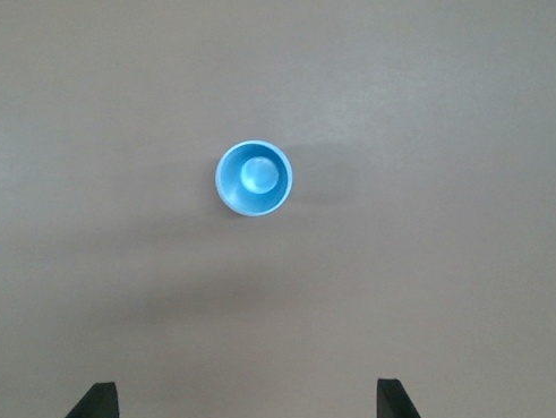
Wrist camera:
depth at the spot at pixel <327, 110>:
55.9 cm
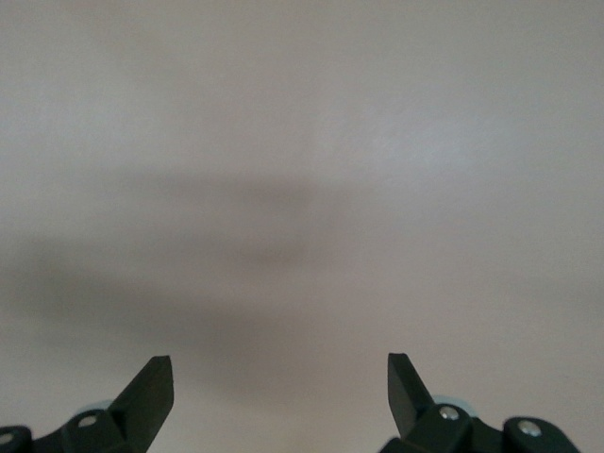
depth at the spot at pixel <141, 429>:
12.1 cm
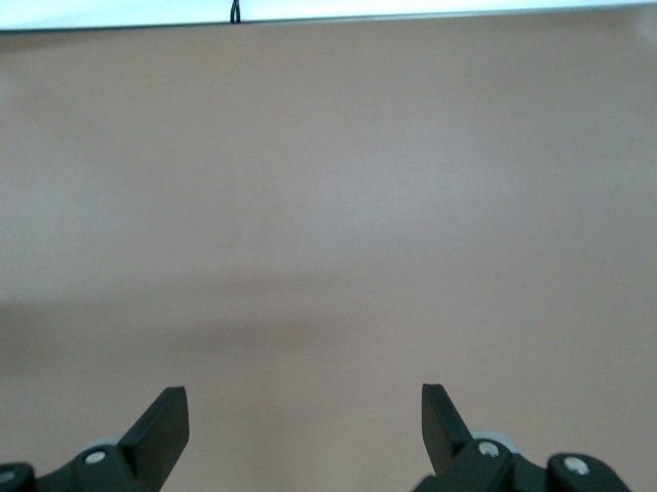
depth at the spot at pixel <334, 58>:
66.1 cm
